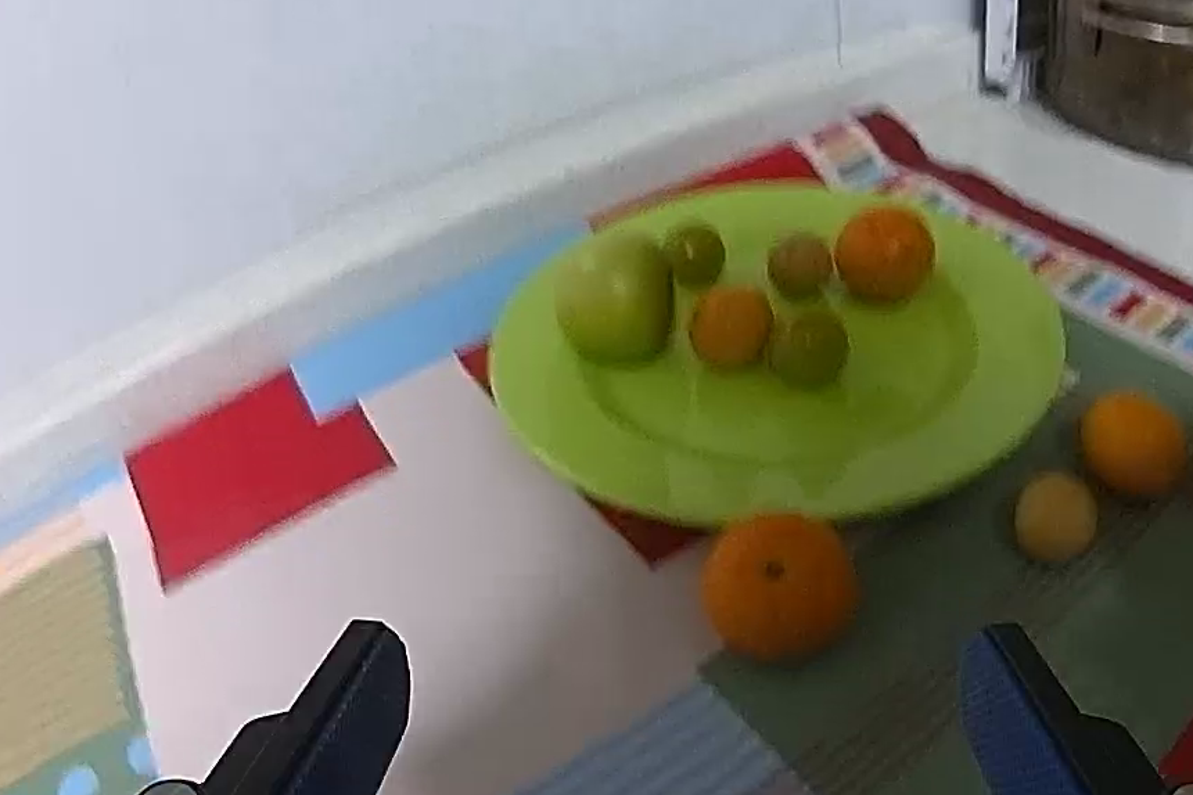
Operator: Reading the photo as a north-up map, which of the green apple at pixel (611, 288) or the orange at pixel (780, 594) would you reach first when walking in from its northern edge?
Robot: the green apple
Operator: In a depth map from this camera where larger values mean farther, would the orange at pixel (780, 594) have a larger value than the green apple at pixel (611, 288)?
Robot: no
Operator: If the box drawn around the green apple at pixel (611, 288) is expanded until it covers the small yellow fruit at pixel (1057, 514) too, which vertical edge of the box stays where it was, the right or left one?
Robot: left
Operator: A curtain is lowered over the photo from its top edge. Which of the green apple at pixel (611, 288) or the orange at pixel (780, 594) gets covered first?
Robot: the green apple
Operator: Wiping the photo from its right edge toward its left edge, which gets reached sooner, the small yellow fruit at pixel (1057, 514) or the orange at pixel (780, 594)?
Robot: the small yellow fruit
